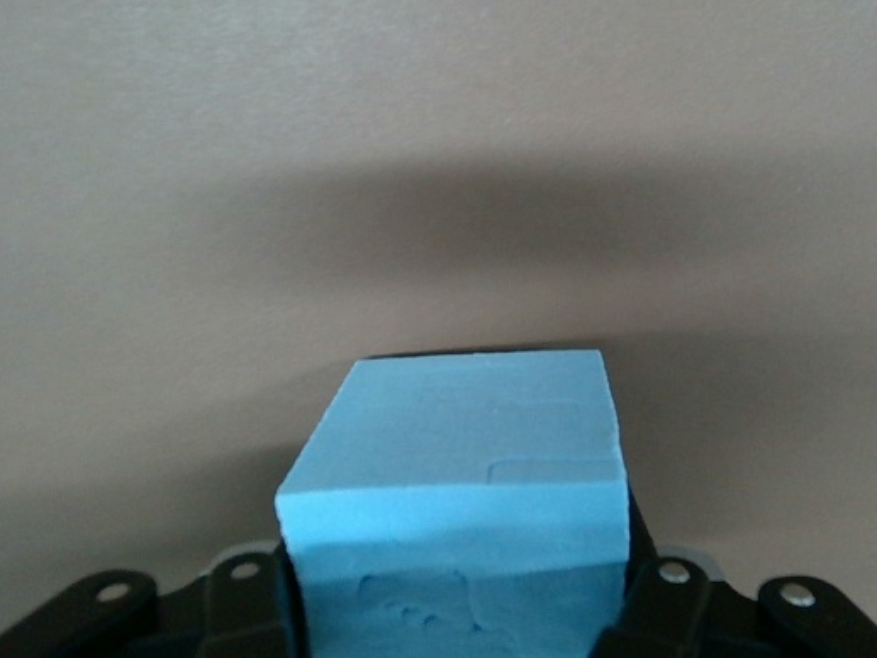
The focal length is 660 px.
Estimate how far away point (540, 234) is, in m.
0.167
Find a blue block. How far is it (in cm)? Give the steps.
Location: (452, 504)
Endpoints: (277, 504), (626, 504)
Size in pixels = 626 - 277 = 349 px
Physical size ≈ 6.0 cm
Distance = focal length * physical size / size in pixels = 660 * 6.0 / 349 = 11.3 cm
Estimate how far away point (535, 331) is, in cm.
17.3
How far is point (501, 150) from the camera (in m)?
0.161
